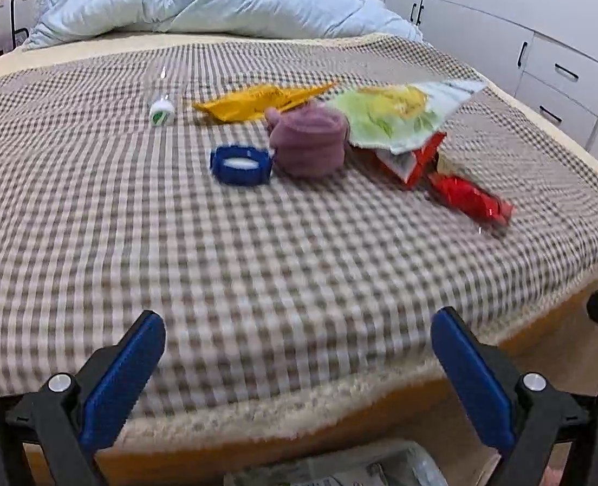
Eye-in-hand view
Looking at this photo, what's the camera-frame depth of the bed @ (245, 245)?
22.6 centimetres.
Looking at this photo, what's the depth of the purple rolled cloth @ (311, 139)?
25.6 centimetres.
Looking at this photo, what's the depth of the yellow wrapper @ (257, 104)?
37.9 centimetres.
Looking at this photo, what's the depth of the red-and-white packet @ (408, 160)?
30.4 centimetres.
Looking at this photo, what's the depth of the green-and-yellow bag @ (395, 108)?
30.8 centimetres.
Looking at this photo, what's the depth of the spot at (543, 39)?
91.3 centimetres.
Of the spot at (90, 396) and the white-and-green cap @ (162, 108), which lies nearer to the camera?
The spot at (90, 396).
